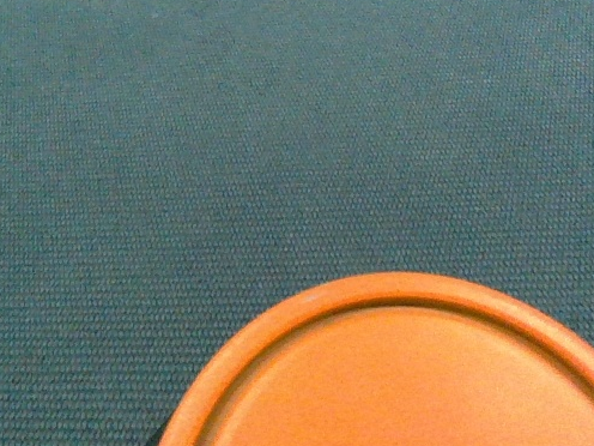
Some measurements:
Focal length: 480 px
- Where along the depth axis is the orange cap at <424, 425>, counting from the camera?
- 6.3 cm
- Where along the depth axis is the dark woven worktop at <138, 124>, counting from the camera?
- 18.8 cm
- Where along the depth axis is pixel <19, 434>, counting from the camera?
- 12.3 cm
- Where along the depth axis is pixel <197, 37>, counting from the camera?
- 22.0 cm
- Where along the depth axis is pixel <323, 331>, counting from the camera?
- 6.9 cm
- Where along the depth axis is pixel <18, 144>, counting from the camera?
- 18.6 cm
- Can you tell me whether pixel <344, 293> or pixel <527, 272> is closer to the camera?
- pixel <344, 293>
- depth from camera for pixel <6, 302>
- 14.6 cm
